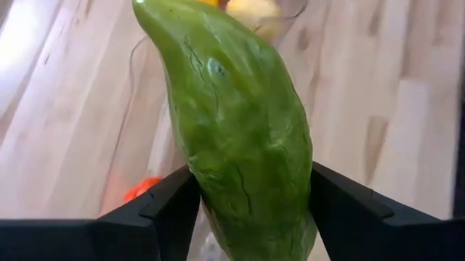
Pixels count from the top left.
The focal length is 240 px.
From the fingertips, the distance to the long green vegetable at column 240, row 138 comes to 3.9 centimeters.
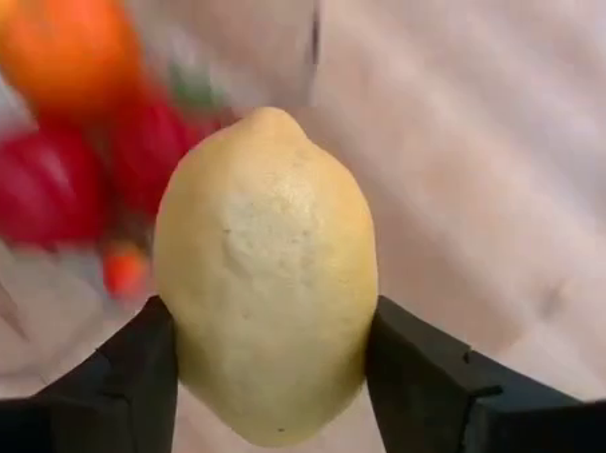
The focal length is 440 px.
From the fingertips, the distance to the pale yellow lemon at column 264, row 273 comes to 2.8 centimeters.
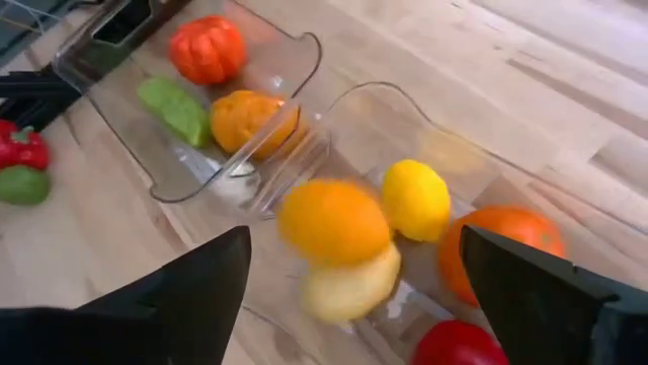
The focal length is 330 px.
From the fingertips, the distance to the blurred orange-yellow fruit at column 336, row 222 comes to 8.1 centimeters.
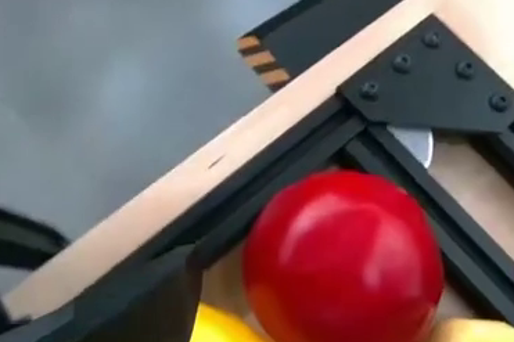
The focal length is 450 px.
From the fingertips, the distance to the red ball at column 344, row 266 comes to 3.1 centimeters.
